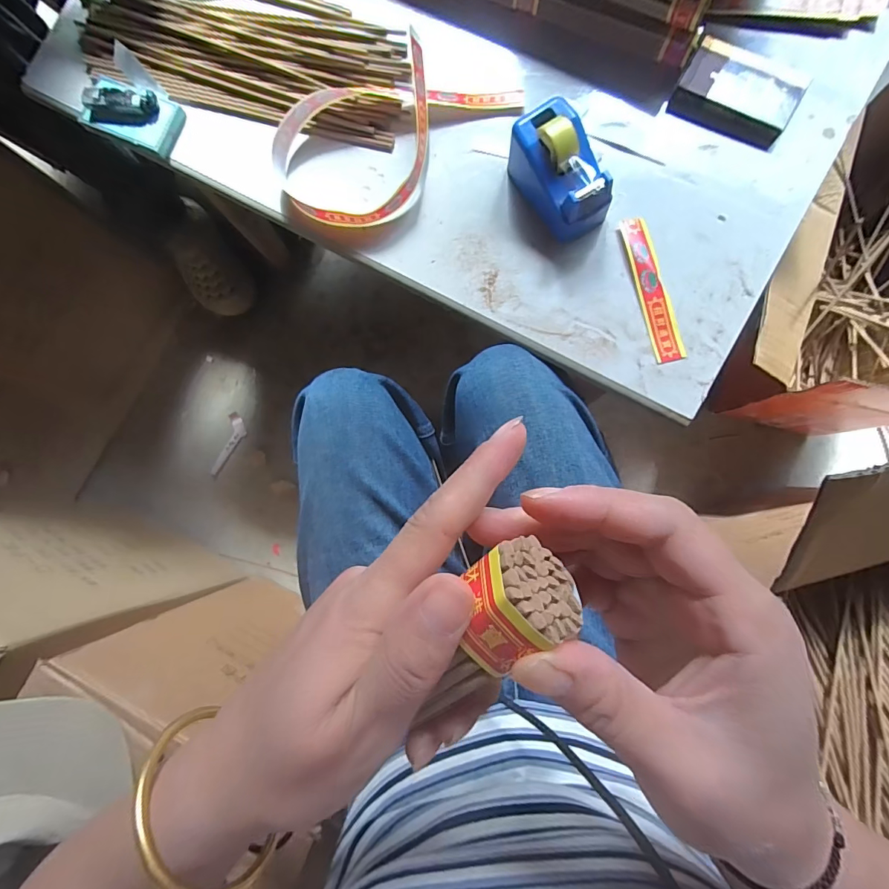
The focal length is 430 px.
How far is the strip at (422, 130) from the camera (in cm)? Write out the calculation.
Endpoints: (273, 166), (522, 91)
Physical size ≈ 25.3 cm
Apparent size = sqrt((522 - 273)^2 + (166 - 91)^2) = 260 px
Depth = focal length * physical size / apparent size = 430 * 25.3 / 260 = 41.8 cm
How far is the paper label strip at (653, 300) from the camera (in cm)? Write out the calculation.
Endpoints: (630, 218), (672, 362)
Physical size ≈ 13.6 cm
Apparent size = sqrt((672 - 630)^2 + (362 - 218)^2) = 150 px
Depth = focal length * physical size / apparent size = 430 * 13.6 / 150 = 39.0 cm
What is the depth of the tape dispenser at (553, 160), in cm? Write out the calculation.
Endpoints: (526, 113), (589, 232)
Physical size ≈ 11.9 cm
Apparent size = sqrt((589 - 526)^2 + (232 - 113)^2) = 135 px
Depth = focal length * physical size / apparent size = 430 * 11.9 / 135 = 37.9 cm
